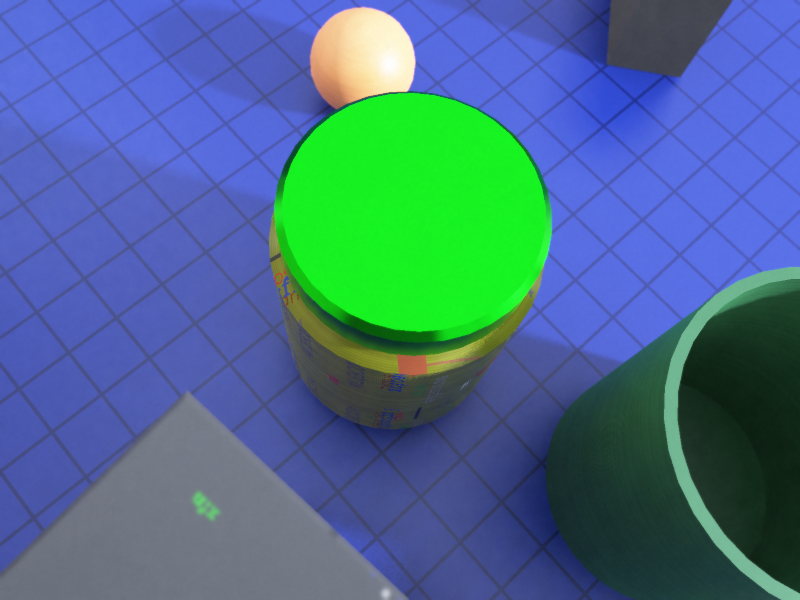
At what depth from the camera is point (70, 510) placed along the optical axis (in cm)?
8.5

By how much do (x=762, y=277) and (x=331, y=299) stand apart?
101 millimetres

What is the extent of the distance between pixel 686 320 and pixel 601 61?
0.179 m

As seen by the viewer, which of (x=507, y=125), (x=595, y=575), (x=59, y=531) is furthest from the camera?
(x=507, y=125)

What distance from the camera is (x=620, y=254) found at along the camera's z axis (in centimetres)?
28.9

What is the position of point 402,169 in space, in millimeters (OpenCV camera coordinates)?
(1, -31, 180)

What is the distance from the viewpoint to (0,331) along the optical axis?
262mm

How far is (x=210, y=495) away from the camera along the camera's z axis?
87 millimetres

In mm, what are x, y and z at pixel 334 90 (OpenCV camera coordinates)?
(-24, -77, 276)

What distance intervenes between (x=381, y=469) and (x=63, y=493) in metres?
0.104

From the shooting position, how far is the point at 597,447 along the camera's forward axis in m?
0.206

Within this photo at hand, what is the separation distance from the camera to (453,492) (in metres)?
0.254

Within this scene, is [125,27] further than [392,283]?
Yes

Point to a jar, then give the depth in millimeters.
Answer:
(405,253), 173 millimeters

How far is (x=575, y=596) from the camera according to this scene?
0.246m

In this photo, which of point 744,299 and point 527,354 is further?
point 527,354

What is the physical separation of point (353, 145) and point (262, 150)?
122 millimetres

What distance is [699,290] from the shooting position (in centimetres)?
28.6
